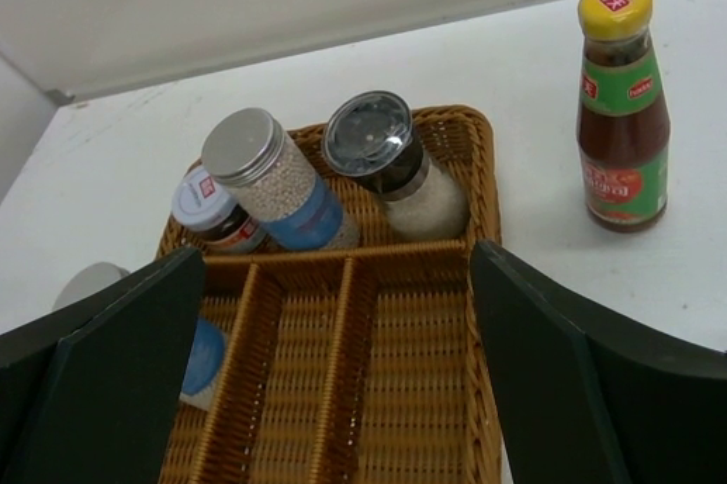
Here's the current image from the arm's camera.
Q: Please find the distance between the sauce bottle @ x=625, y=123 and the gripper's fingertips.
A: 223 mm in a straight line.
